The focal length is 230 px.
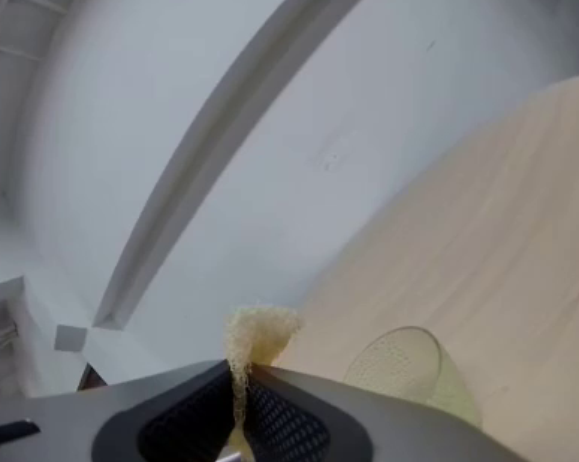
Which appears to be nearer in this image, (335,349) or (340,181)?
(335,349)

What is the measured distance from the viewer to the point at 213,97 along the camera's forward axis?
741 mm

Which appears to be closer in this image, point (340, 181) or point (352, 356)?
point (352, 356)

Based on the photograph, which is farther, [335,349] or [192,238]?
[192,238]

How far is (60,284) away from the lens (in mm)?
1006

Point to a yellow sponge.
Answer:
(255, 337)

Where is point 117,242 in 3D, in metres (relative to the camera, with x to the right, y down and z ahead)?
(-0.810, 0.049, 0.879)

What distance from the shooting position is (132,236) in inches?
34.69

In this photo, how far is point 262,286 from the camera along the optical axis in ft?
3.118

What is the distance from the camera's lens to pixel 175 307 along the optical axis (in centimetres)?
104.2

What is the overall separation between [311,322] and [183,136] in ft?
2.524

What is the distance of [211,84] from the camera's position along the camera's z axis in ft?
2.335

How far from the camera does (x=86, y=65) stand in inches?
29.98

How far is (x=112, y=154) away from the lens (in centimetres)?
81.3

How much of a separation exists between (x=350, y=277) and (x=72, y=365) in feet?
7.386

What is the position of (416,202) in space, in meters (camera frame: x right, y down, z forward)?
(0.333, -0.075, 0.573)

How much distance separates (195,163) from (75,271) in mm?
1022

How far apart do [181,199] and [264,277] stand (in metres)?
0.516
